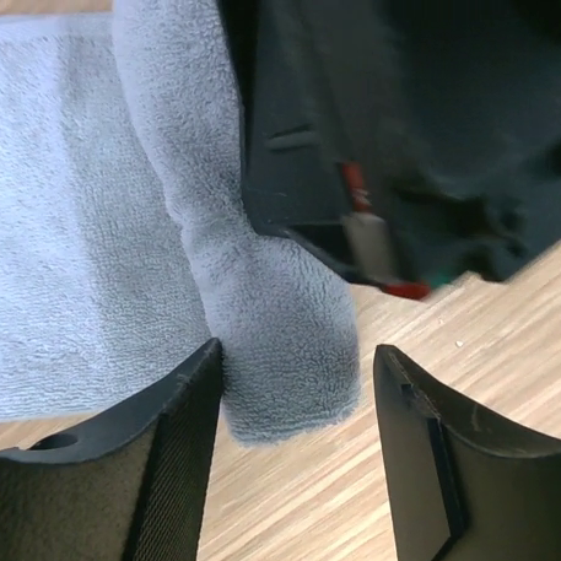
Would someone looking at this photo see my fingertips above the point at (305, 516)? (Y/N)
Y
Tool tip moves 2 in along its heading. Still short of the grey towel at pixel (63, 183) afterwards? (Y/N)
Y
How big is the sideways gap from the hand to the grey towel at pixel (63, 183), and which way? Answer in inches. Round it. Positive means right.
-4
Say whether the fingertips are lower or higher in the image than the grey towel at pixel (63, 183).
lower
